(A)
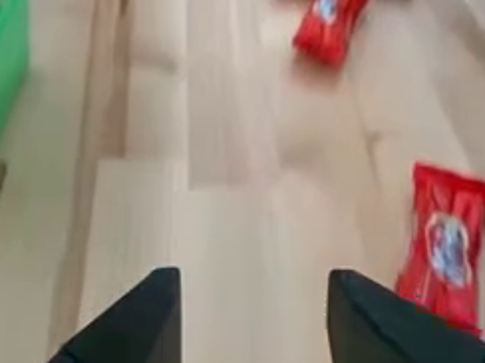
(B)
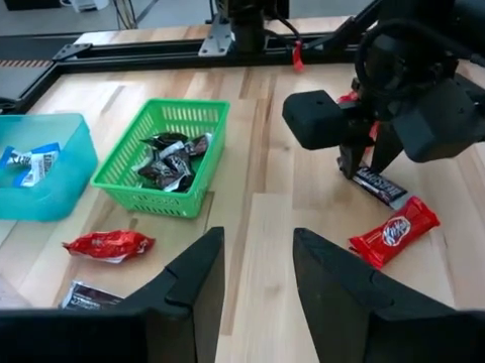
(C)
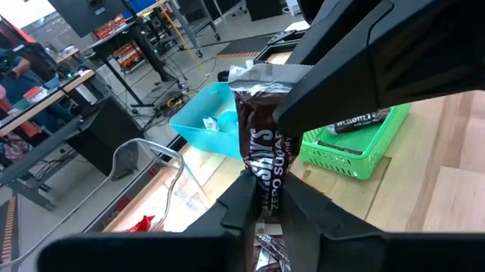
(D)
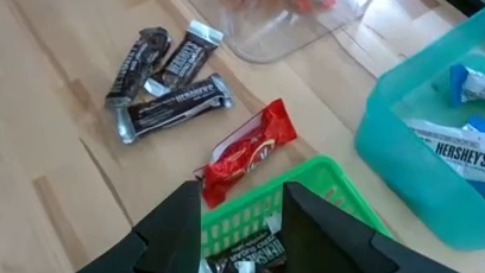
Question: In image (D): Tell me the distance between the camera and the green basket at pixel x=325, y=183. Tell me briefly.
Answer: Maybe 23.4cm.

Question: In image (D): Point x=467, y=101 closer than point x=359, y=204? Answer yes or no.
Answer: no

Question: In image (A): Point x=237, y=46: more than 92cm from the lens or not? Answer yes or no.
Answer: no

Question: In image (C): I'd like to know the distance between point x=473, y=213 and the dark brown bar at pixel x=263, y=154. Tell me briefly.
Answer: Somewhere around 21.9cm.

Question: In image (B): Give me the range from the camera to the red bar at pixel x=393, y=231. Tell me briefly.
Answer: Somewhere near 30.3cm.

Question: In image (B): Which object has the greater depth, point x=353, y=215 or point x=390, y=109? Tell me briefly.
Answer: That's point x=353, y=215.

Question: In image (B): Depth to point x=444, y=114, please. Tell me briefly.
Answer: That's 24.5cm.

